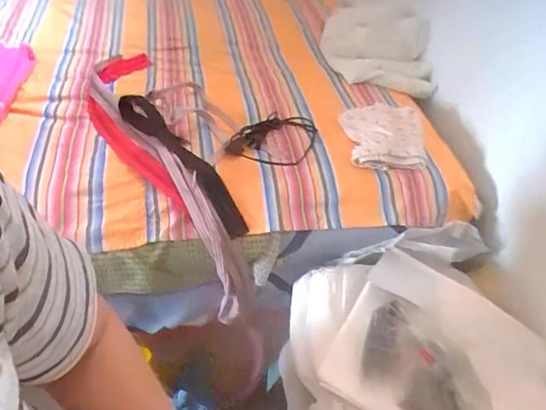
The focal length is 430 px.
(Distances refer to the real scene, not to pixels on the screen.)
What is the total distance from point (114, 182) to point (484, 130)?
89.7 centimetres

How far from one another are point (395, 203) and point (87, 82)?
610mm

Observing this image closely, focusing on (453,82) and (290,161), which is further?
(453,82)

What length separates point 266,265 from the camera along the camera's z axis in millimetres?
640

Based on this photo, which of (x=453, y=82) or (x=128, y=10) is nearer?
(x=453, y=82)

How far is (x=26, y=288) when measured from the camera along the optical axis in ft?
0.89

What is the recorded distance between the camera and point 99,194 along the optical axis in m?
0.65

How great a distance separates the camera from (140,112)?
743 millimetres

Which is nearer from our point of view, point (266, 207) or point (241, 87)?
point (266, 207)

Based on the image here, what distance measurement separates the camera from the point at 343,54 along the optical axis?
3.291 ft

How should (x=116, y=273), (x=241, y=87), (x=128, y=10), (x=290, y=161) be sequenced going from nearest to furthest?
(x=116, y=273), (x=290, y=161), (x=241, y=87), (x=128, y=10)

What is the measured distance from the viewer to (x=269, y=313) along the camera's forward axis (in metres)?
0.78

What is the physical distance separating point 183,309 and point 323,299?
225 mm

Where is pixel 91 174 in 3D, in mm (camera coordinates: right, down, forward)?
(-278, -46, 664)

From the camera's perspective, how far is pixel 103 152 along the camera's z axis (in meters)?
0.69

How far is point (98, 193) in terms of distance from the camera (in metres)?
0.65

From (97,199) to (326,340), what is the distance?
1.288 feet

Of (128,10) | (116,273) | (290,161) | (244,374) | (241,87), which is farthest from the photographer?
(128,10)

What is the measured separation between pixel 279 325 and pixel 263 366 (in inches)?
4.11

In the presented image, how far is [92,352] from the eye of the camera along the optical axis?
0.36 metres

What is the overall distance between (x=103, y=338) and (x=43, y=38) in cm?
77.5

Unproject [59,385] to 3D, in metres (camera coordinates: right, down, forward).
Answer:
(-0.175, 0.148, 0.356)

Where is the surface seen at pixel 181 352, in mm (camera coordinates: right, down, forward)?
(-177, 287, 844)
